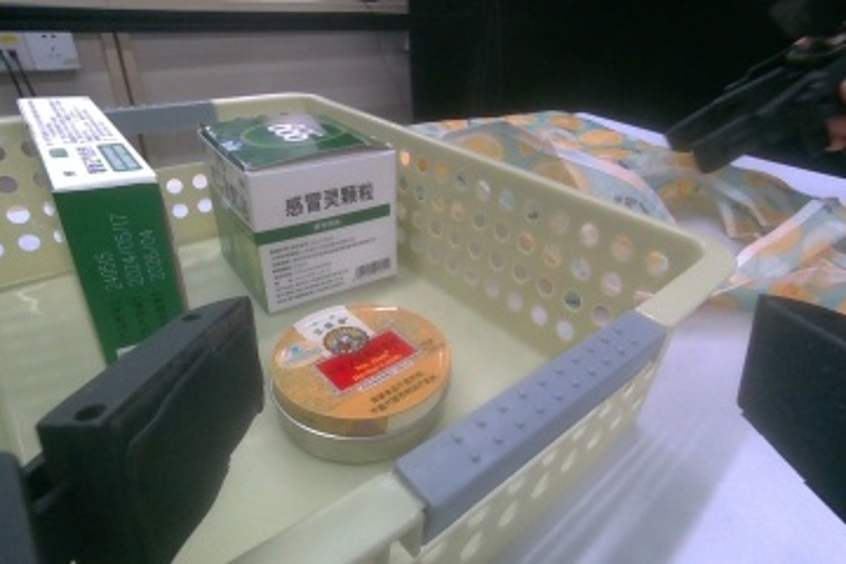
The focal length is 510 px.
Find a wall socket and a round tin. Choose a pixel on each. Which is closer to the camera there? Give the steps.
Wall socket: at (36, 52), depth ~ 113.6 cm
Round tin: at (360, 358), depth ~ 20.0 cm
Comparison: 20.0 < 113.6
Answer: round tin
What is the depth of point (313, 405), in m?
0.181
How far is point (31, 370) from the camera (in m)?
0.215
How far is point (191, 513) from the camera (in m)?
0.070
